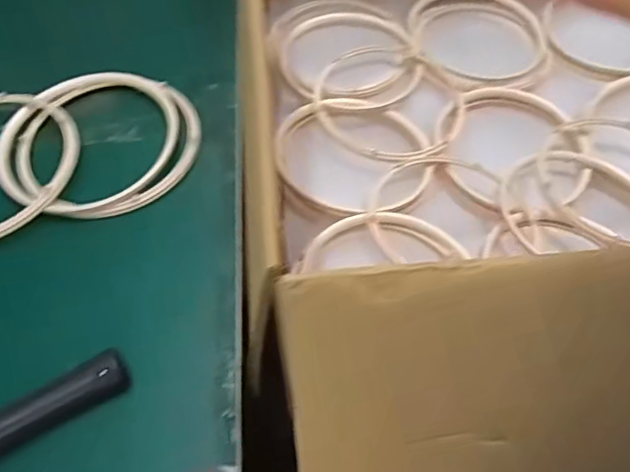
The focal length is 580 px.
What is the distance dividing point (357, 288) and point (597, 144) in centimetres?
40.4

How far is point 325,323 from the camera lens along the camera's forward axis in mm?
247

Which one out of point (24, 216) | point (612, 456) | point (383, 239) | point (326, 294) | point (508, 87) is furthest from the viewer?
point (508, 87)

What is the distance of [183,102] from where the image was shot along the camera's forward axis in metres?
0.457

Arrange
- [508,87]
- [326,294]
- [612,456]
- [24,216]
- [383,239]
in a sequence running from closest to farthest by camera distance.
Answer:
[326,294] < [612,456] < [24,216] < [383,239] < [508,87]

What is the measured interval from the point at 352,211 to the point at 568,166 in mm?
213

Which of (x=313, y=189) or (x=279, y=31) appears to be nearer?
(x=313, y=189)

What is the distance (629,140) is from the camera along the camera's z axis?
538 millimetres

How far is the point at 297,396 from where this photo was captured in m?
0.262

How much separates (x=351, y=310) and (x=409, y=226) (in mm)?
227

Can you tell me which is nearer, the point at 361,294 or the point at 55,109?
the point at 361,294

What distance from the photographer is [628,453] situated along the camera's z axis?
283 millimetres

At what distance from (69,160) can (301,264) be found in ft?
0.625

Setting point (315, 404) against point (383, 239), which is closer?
point (315, 404)

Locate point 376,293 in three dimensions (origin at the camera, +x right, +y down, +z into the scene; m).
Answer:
(0.025, 0.024, 0.242)

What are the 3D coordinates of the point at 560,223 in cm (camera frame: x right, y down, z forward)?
(19.9, -1.1, 48.4)

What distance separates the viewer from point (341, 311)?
24.4cm

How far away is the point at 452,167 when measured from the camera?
50.8 centimetres

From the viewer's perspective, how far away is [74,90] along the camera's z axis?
1.531 feet

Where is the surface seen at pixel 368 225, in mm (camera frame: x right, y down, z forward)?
(41, -8, 454)

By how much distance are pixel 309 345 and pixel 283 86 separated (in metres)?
0.353

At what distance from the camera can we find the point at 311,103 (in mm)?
533

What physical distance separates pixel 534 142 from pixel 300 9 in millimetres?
267
